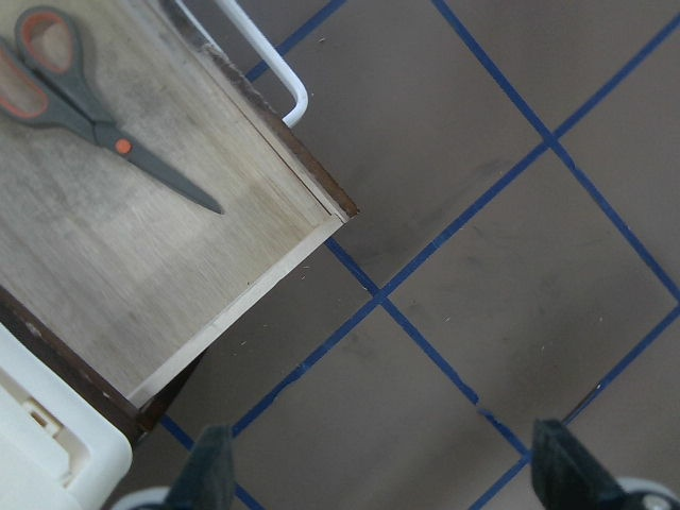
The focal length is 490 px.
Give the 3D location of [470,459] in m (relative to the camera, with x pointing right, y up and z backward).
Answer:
(0.136, -0.214, -0.521)

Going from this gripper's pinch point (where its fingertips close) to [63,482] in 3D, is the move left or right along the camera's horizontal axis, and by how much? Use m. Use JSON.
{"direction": "left", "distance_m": 0.145}

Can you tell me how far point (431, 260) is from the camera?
502 millimetres

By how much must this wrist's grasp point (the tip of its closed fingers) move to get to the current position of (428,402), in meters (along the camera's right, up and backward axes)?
(0.078, -0.093, -0.352)

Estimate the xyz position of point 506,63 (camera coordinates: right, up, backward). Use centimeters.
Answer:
(16.6, 19.5, -49.5)

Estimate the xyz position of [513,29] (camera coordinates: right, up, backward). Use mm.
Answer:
(173, 228, -493)

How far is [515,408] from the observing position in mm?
522

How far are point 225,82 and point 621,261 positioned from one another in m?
0.442

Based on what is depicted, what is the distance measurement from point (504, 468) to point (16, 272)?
0.489 meters

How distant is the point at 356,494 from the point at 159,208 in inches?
13.89

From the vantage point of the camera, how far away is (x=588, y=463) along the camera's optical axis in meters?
0.118

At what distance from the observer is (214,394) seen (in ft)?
1.604

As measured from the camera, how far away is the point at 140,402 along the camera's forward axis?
0.997 ft

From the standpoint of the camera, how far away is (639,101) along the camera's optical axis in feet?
1.677

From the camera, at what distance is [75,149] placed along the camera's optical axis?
0.347 meters

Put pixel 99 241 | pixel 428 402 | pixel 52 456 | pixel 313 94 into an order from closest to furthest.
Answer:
pixel 52 456 < pixel 99 241 < pixel 313 94 < pixel 428 402

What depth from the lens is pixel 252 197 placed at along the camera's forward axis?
0.367 m

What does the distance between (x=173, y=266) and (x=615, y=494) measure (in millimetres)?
311

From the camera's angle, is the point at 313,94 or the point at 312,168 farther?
the point at 313,94

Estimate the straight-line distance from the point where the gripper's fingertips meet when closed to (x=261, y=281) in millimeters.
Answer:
177

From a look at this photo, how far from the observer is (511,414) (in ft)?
1.713

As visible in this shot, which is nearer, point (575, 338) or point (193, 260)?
point (193, 260)

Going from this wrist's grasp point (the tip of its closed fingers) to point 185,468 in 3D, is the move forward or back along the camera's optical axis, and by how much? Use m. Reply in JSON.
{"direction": "back", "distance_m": 0.039}

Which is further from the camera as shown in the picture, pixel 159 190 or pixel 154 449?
pixel 154 449

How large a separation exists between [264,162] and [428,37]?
0.242 meters

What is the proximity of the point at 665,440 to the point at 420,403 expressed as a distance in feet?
0.929

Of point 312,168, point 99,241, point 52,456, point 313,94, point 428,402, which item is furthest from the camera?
point 428,402
